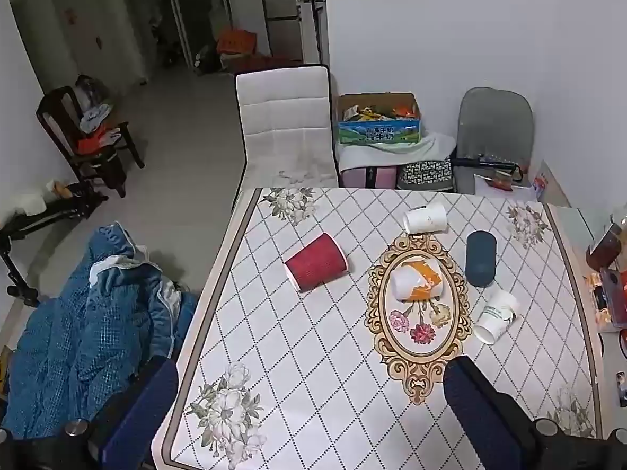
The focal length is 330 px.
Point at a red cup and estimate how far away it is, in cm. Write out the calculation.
Location: (319, 262)
Edge pixels: (291, 281), (340, 249)
Span in pixels = sqrt((340 - 291)^2 + (281 - 249)^2) = 59 px
Actual span: about 11.4 cm
Distance = focal length * actual span / span in pixels = 330 * 11.4 / 59 = 63.8 cm
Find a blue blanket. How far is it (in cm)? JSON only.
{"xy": [84, 341], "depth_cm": 87.5}
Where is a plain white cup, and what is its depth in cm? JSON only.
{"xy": [428, 219], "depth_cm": 69.5}
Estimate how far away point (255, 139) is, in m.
1.399
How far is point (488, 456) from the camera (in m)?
0.075
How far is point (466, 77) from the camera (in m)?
1.168
